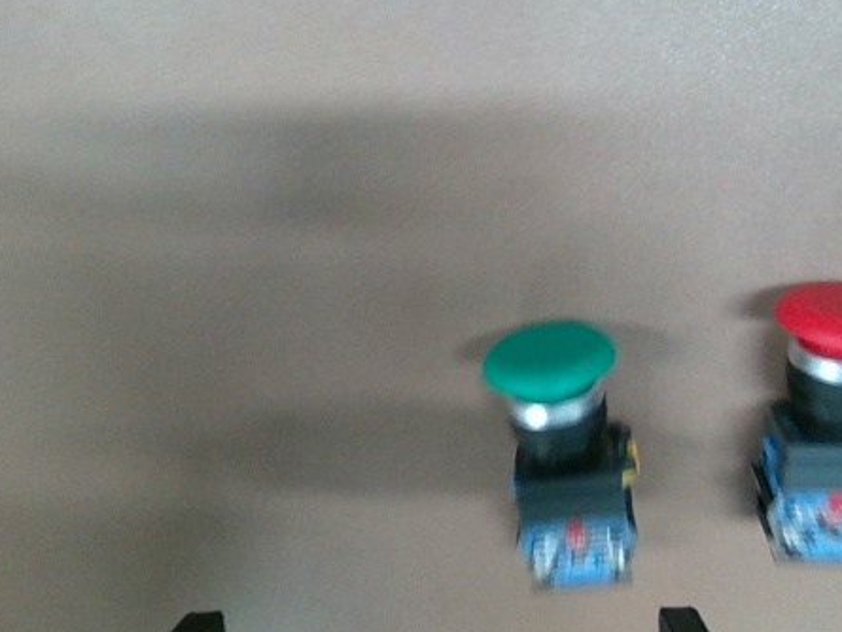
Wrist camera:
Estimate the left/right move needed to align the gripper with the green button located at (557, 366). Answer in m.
0.029 m to the right

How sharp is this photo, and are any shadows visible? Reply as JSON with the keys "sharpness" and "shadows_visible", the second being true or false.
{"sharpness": "blurry", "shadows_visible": true}

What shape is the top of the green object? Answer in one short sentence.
It has a round, gently domed top like a mushroom cap.

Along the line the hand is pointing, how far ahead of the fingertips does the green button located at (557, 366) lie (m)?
approx. 0.039 m

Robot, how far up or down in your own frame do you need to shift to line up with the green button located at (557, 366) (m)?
0.053 m up

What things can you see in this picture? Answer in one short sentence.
There are a green push button and a red push button on a plain greyish-beige surface, with two dark gripper tips at the bottom edge.

